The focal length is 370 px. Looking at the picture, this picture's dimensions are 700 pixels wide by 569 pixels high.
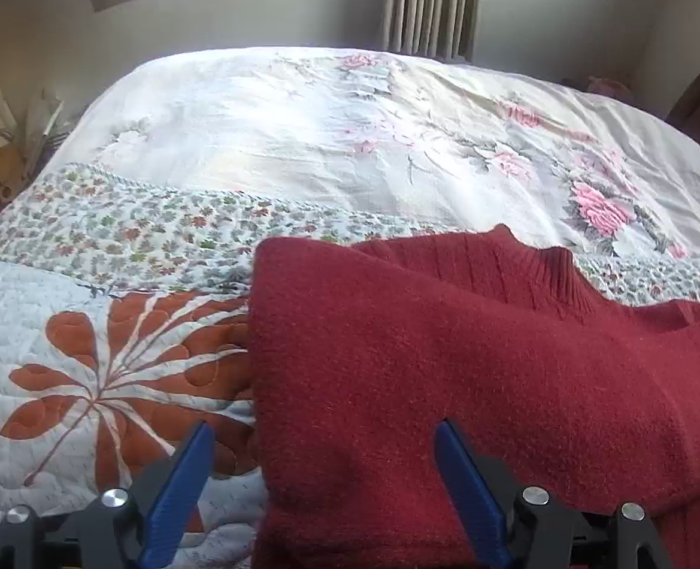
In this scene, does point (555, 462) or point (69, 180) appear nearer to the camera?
point (555, 462)

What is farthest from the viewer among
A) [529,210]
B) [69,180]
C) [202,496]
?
[529,210]

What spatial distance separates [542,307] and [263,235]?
231 millimetres

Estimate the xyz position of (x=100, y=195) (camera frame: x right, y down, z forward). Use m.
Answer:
(-0.244, -0.096, 0.297)

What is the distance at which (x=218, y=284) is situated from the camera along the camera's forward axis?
0.24 metres

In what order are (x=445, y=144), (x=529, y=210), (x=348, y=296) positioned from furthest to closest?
1. (x=445, y=144)
2. (x=529, y=210)
3. (x=348, y=296)

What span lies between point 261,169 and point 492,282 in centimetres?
47.3

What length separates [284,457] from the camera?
126 mm

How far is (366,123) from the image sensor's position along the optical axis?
66.7 cm

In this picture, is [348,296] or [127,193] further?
[127,193]

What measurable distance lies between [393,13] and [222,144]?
1065 mm

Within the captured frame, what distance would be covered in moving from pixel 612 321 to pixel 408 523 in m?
0.28

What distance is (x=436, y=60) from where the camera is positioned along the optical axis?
1328mm

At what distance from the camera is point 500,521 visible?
6.4 cm

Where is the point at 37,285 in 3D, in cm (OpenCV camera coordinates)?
(-22.4, -0.7, 19.4)

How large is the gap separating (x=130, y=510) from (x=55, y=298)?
0.20 metres

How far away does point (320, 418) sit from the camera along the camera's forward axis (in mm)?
143

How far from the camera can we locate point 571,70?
1.28 meters

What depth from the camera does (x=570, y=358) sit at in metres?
0.18

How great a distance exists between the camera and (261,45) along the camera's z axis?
4.597 ft

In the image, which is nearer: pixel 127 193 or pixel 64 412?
pixel 64 412

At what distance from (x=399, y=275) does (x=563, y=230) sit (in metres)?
0.47

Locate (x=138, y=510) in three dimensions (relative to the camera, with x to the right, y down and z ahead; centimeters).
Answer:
(-4.7, 5.0, 6.1)
